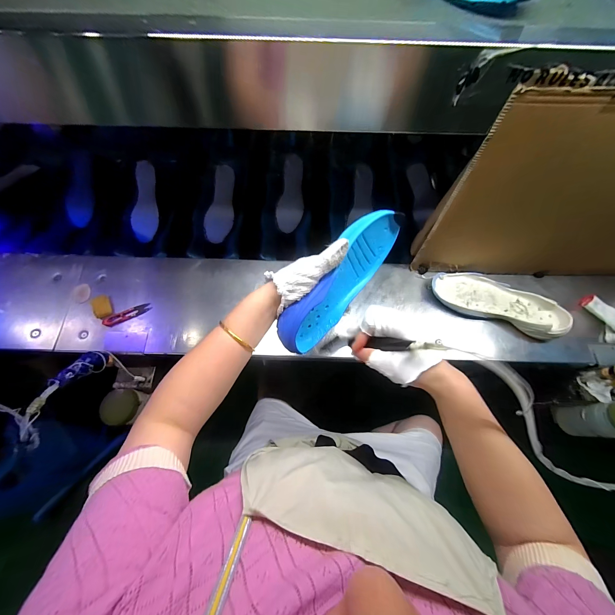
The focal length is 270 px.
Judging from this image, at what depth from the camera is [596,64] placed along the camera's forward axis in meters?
0.285

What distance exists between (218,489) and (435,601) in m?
0.188

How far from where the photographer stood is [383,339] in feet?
1.047

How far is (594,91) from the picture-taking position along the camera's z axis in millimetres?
308

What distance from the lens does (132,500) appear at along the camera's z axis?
0.681 feet

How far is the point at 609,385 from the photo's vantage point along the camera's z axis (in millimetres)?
590

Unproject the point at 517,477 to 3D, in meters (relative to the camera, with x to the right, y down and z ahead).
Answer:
(0.217, 0.176, 0.277)

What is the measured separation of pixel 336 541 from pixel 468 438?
18.2cm

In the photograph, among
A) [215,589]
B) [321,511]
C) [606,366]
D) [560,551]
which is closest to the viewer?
[215,589]

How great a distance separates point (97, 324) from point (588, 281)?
3.857ft

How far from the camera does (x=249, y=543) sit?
0.659 ft

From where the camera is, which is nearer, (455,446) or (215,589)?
(215,589)

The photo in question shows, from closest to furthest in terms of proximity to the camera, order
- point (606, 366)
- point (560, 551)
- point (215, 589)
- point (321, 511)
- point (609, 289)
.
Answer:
point (215, 589), point (321, 511), point (560, 551), point (606, 366), point (609, 289)

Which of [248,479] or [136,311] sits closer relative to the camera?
[248,479]

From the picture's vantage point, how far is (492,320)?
0.608 m

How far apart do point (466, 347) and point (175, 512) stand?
585 millimetres

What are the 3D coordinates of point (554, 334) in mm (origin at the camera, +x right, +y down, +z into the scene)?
(518, 56, 563)

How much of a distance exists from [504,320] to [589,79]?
1.398ft

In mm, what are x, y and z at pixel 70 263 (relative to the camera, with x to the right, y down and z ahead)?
(-585, -109, 661)

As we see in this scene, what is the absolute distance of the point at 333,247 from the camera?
0.351 metres

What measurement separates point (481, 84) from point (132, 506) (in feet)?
1.746

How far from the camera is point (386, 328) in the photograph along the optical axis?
12.20 inches

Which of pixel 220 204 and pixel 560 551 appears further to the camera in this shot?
pixel 220 204
